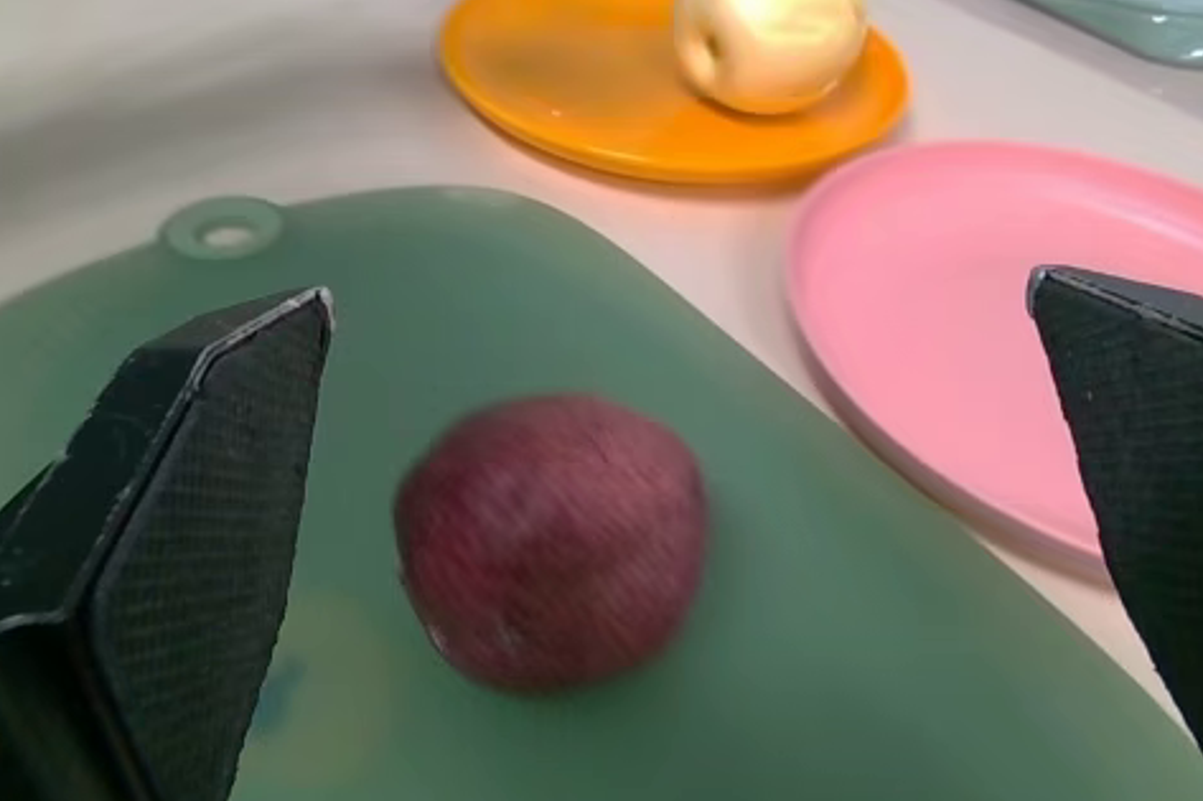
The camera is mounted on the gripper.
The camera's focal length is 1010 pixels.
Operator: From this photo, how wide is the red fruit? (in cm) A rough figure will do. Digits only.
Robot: 6
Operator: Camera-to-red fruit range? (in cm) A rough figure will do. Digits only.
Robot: 18
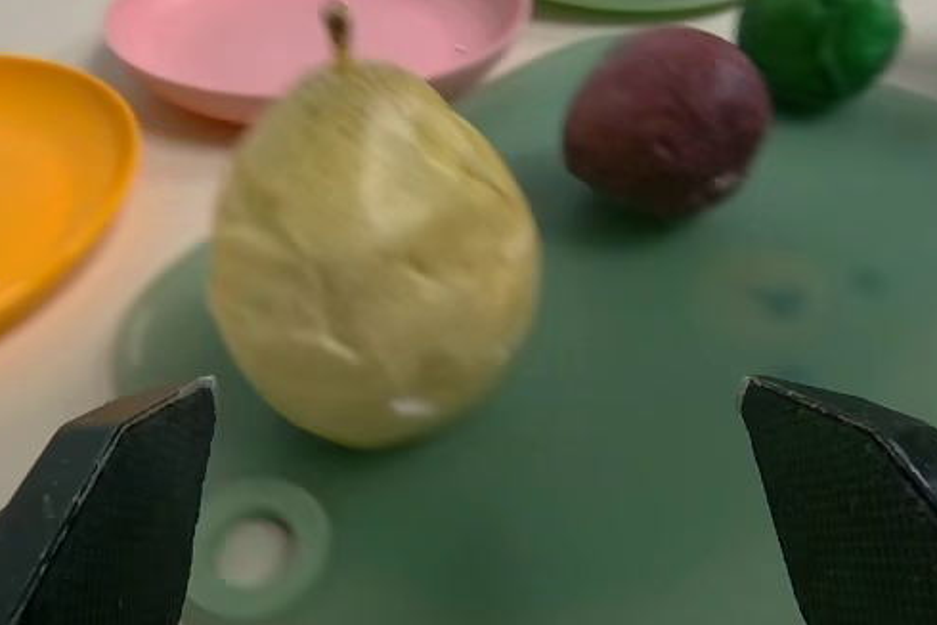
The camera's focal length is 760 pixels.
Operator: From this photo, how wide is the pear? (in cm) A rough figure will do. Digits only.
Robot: 7
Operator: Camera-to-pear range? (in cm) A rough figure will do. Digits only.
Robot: 14
